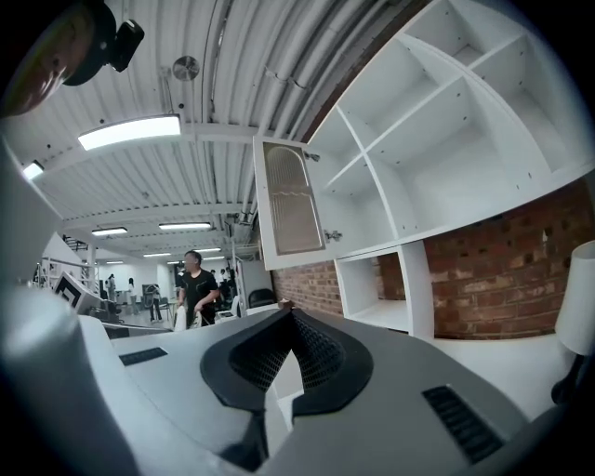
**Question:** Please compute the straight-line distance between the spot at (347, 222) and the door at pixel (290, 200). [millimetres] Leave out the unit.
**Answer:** 296

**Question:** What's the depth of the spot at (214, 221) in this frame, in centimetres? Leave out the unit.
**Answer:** 341.3

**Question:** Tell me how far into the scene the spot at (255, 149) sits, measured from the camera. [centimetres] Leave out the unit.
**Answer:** 57.3

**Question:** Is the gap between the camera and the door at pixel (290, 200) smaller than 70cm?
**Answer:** yes

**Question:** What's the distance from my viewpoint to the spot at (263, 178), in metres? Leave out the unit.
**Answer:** 0.550

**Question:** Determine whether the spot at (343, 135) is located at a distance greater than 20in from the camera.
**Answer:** yes

